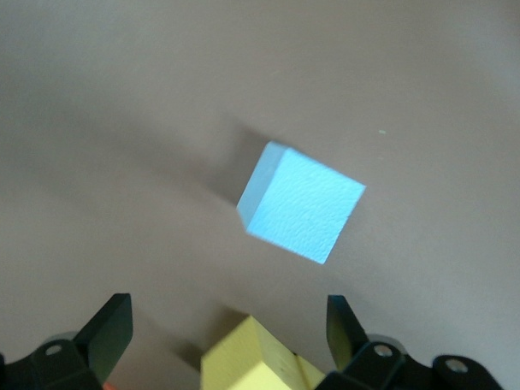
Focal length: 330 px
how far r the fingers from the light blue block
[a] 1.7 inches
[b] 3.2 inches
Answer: [b] 3.2 inches
